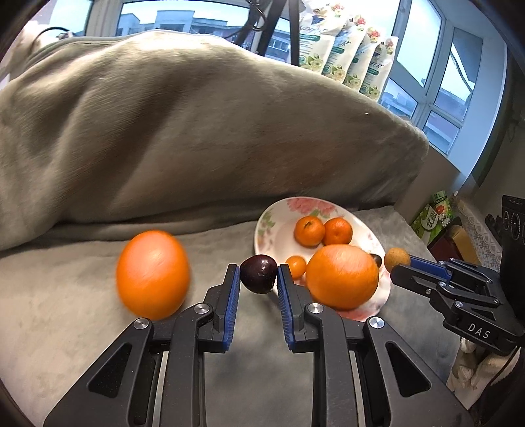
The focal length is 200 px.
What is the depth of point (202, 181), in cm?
18.4
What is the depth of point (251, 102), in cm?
14.9
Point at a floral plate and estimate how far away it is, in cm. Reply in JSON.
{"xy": [272, 227], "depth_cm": 23.0}
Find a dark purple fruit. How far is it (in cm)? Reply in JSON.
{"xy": [258, 273], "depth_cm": 11.6}
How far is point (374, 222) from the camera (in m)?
0.330
